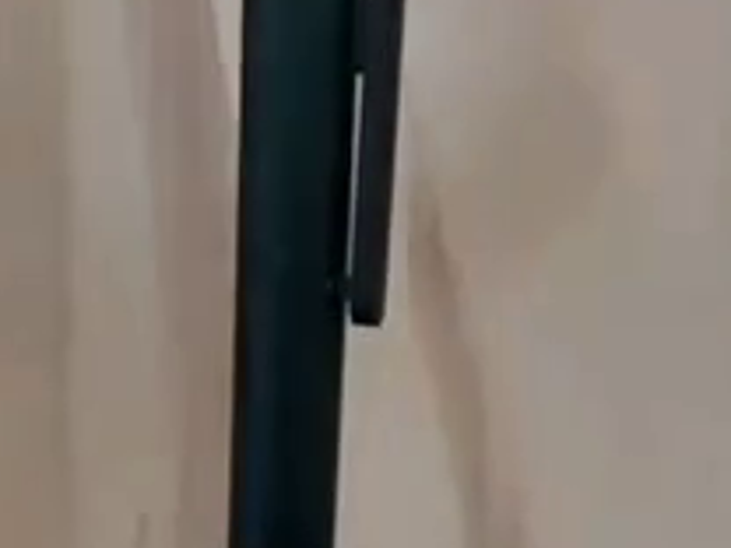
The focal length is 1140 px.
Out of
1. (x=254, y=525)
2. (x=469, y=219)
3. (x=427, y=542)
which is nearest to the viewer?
(x=254, y=525)

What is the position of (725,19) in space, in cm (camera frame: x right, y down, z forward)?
(9.2, -6.5, 32.9)

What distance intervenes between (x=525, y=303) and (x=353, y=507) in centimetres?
6.6

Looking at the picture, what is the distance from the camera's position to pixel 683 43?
0.325 metres

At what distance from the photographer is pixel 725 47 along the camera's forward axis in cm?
32.2

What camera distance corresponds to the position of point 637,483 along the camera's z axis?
243mm

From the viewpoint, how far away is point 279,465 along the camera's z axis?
0.099m

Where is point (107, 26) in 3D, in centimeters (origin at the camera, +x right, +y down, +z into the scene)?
(-8.1, -7.7, 35.6)

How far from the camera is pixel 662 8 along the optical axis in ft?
1.097

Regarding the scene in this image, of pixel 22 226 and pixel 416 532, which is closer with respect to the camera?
pixel 416 532

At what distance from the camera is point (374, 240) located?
0.101 meters

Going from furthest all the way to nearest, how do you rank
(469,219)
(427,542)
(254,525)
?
(469,219) > (427,542) > (254,525)

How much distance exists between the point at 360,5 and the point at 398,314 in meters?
0.174

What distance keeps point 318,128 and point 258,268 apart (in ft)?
0.042

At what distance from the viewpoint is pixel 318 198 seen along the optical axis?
0.099 metres

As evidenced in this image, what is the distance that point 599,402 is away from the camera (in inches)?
10.10

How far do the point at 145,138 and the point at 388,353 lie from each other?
10.3 centimetres

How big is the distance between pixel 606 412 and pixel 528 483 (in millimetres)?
24

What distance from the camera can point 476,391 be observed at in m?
0.260

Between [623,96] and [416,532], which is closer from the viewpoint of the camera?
[416,532]

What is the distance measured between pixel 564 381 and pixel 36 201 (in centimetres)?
15.0

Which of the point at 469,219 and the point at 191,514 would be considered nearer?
the point at 191,514

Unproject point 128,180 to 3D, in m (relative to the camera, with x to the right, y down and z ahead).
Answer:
(-0.066, -0.026, 0.312)
